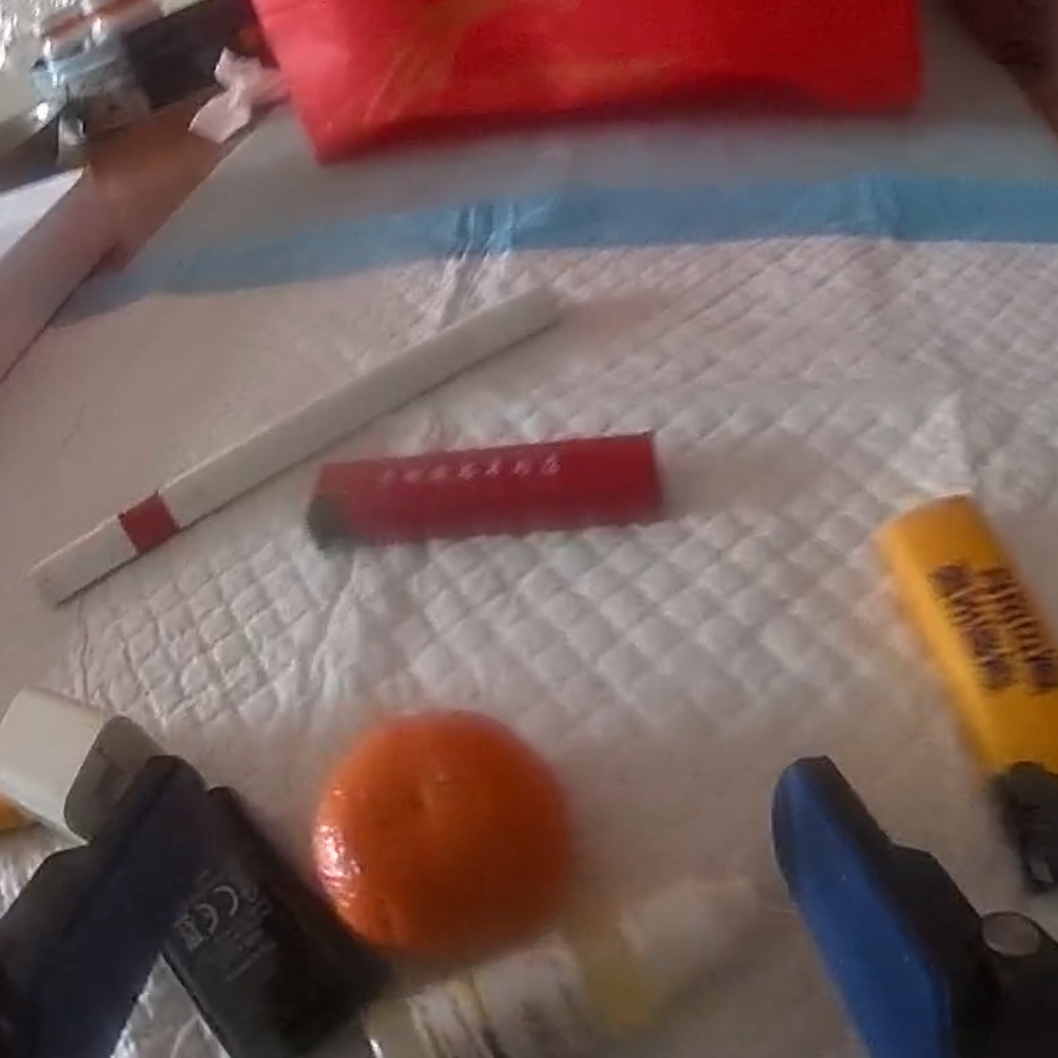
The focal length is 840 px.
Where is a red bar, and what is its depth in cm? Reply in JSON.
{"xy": [583, 482], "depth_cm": 17.3}
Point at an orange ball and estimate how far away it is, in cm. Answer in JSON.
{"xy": [441, 818], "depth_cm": 11.1}
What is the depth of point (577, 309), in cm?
22.9
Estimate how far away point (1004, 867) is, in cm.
11.0
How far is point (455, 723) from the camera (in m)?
0.125
